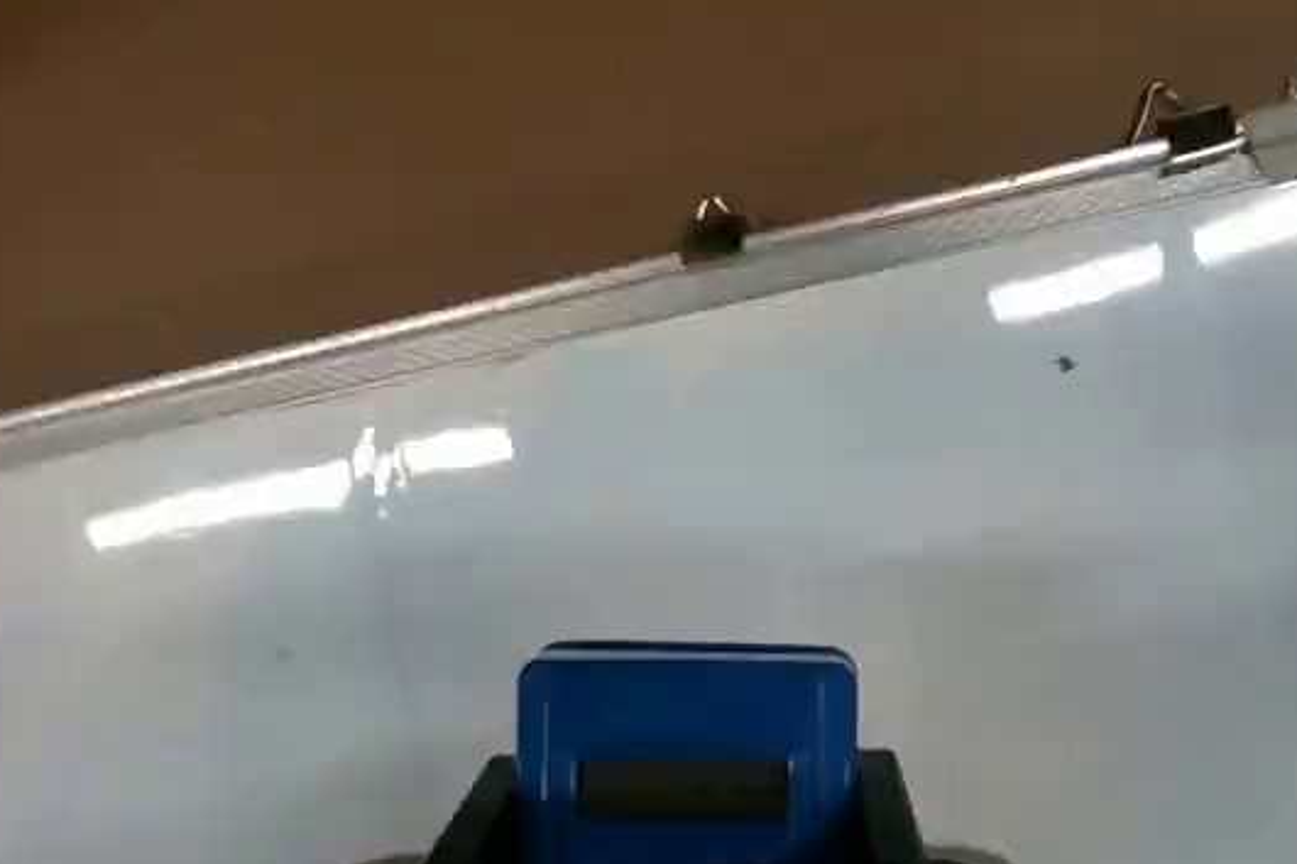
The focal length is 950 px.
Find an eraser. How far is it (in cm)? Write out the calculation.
Location: (688, 804)
Edge pixels: (523, 837), (837, 841)
Apparent span = √((837 - 523)² + (841 - 837)²) = 314 px
Real span ≈ 4.3 cm
Depth = focal length · real span / apparent span = 950 · 4.3 / 314 = 13.0 cm
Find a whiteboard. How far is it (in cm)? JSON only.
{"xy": [943, 473], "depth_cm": 23.8}
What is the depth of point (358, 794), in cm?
26.0
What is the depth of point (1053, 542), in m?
0.235
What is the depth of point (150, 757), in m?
0.266
